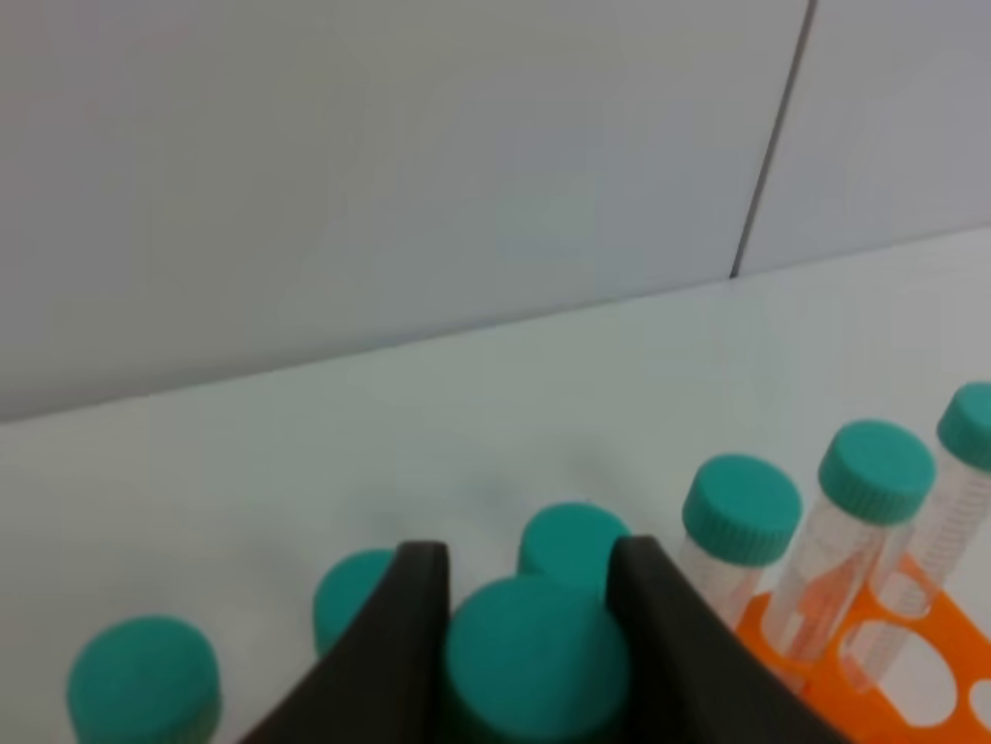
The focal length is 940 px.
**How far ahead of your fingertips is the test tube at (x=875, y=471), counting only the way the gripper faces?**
About 4.7cm.

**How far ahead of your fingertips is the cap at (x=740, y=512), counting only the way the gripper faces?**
About 3.1cm.

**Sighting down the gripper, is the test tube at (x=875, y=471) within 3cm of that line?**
No.

